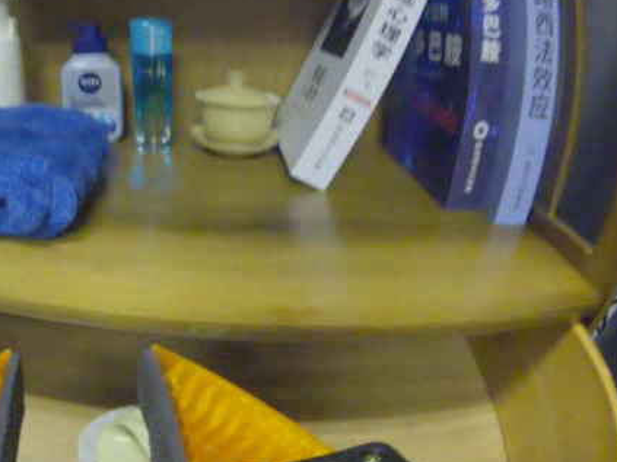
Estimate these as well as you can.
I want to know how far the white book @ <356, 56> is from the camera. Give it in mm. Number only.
335
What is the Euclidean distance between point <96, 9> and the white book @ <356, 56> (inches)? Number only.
11.4
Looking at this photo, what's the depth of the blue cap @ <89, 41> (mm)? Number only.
373
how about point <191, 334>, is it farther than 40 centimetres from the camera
No.
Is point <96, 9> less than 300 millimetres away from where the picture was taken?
No.
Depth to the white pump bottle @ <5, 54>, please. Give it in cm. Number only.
35.0
